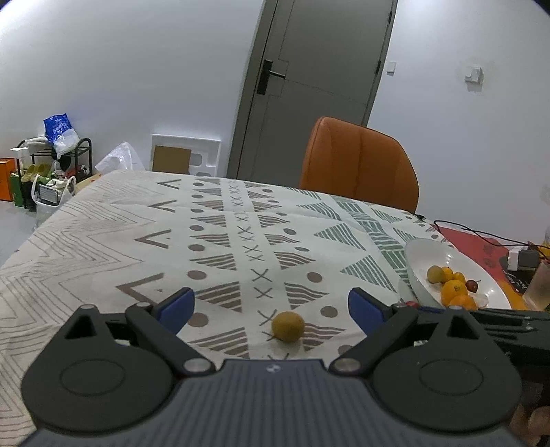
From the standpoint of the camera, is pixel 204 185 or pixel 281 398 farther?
pixel 204 185

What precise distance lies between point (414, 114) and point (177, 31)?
150.0 centimetres

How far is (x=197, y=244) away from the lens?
28.0cm

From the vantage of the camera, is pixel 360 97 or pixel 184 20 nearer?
pixel 184 20

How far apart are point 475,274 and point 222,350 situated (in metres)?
0.403

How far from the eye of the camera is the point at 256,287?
24.3cm

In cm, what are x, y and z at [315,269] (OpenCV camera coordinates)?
(4.8, 4.6, 28.7)

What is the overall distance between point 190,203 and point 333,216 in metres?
0.238

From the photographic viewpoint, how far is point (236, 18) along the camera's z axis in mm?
1161

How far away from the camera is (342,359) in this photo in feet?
0.203

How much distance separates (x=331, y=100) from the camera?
60.57 inches

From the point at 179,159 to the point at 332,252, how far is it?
57.38 inches

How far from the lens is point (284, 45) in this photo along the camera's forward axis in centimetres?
130.3

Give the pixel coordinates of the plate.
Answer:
[417, 261]

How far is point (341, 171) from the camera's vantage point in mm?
766

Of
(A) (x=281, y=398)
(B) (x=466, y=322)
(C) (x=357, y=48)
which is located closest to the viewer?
(A) (x=281, y=398)

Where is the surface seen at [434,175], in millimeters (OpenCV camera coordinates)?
(797, -267, 1061)

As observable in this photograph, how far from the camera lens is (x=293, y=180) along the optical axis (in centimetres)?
178.5
